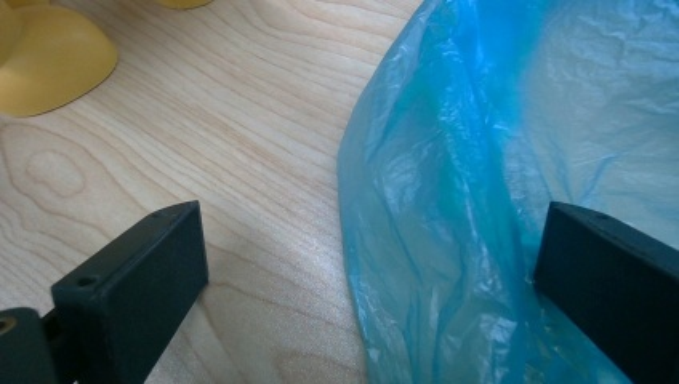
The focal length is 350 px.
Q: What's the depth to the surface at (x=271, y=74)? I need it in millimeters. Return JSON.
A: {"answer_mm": 132}
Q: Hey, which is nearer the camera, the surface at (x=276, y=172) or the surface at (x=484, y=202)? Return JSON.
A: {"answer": "surface at (x=484, y=202)"}
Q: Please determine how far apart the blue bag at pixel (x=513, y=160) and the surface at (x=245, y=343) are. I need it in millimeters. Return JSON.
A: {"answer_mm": 89}
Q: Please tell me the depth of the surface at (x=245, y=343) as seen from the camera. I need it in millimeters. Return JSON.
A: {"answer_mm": 92}
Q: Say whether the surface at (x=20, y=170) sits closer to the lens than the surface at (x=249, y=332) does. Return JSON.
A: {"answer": false}
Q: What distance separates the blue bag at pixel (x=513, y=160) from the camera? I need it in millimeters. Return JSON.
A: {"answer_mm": 97}
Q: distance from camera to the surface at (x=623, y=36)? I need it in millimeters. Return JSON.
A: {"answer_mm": 117}
